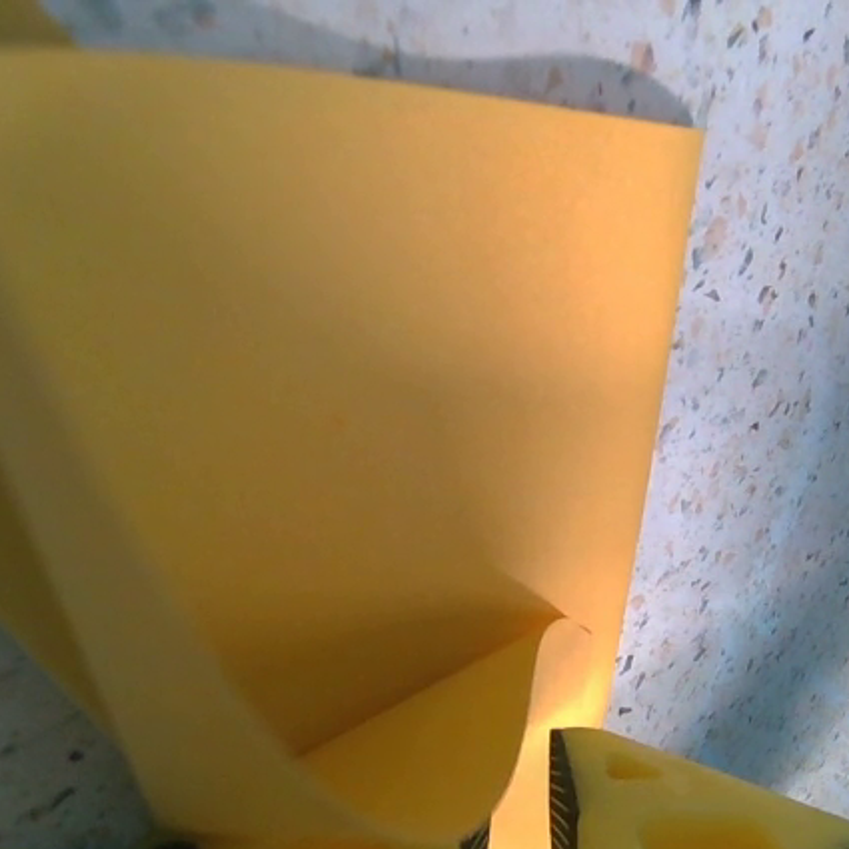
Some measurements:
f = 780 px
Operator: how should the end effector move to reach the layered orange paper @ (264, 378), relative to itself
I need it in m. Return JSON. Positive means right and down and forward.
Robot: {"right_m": -0.019, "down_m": -0.054, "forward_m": -0.014}
